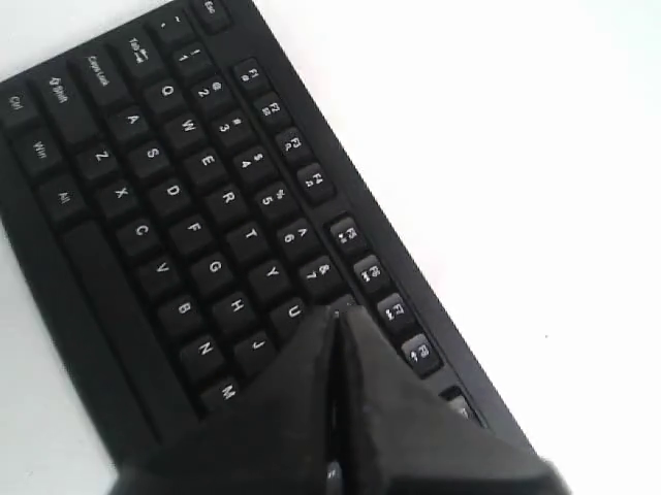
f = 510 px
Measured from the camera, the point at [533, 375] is 21.9 centimetres away.
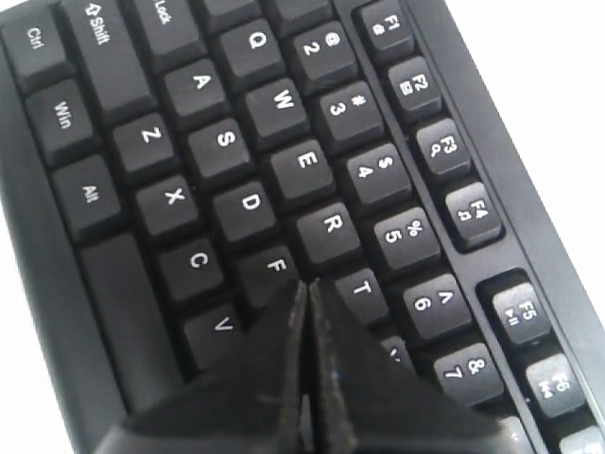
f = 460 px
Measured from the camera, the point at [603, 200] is 14.7 centimetres away.
